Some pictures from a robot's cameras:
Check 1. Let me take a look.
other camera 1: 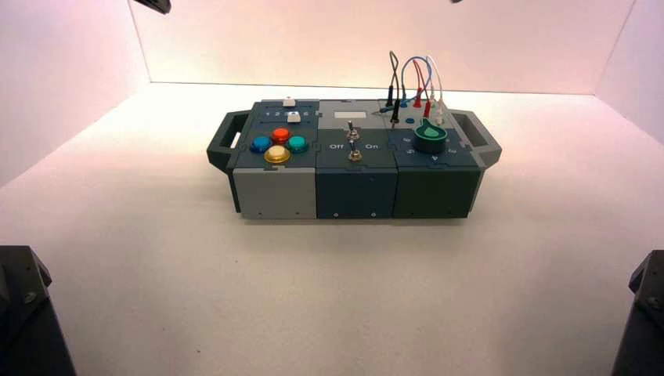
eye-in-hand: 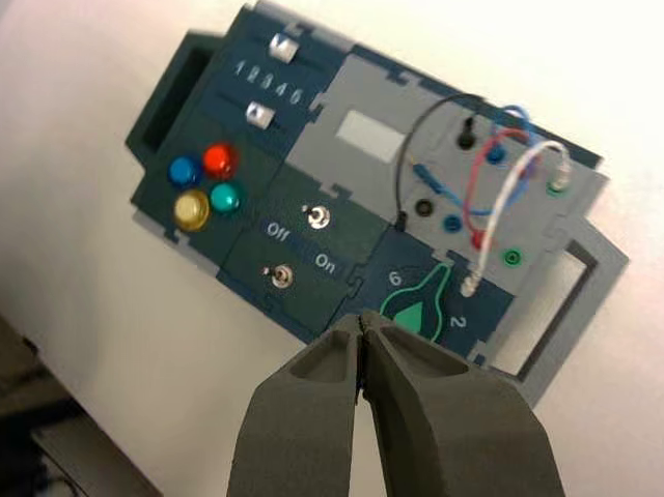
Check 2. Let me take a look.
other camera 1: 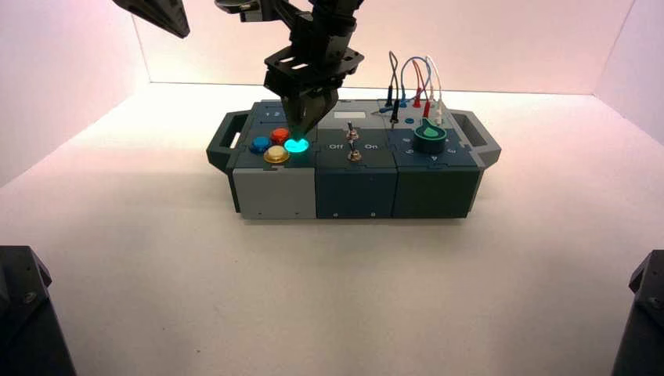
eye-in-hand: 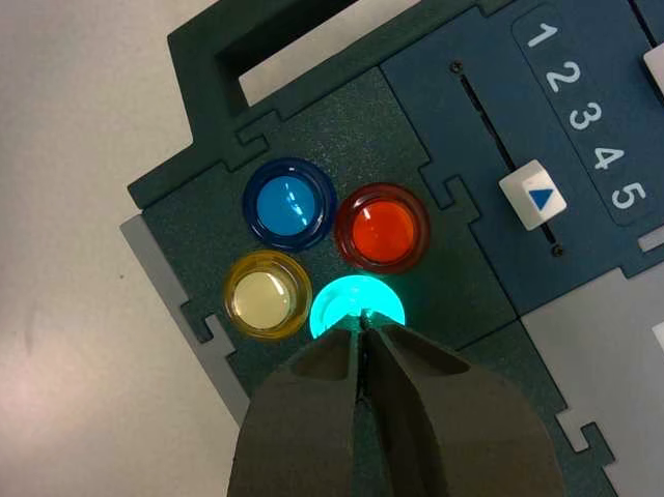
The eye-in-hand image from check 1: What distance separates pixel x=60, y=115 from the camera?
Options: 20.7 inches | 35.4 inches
20.7 inches

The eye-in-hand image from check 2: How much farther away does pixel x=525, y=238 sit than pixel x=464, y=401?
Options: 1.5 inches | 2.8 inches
2.8 inches

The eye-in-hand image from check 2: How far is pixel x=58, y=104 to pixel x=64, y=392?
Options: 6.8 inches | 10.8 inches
6.8 inches

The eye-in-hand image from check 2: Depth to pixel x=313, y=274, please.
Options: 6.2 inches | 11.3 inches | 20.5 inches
6.2 inches

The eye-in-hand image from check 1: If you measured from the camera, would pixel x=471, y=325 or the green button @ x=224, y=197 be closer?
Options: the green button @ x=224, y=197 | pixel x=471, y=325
pixel x=471, y=325

